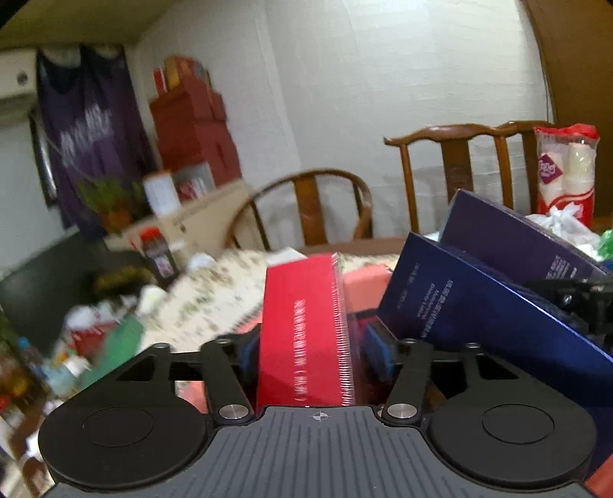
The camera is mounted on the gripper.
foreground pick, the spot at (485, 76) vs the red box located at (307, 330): The red box located at (307, 330).
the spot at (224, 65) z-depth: 123.1 cm.
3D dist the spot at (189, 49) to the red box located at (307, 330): 178.8 cm.
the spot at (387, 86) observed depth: 111.8 cm.
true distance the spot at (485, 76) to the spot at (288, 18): 100.6 cm.
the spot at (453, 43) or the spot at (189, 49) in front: The spot at (453, 43).
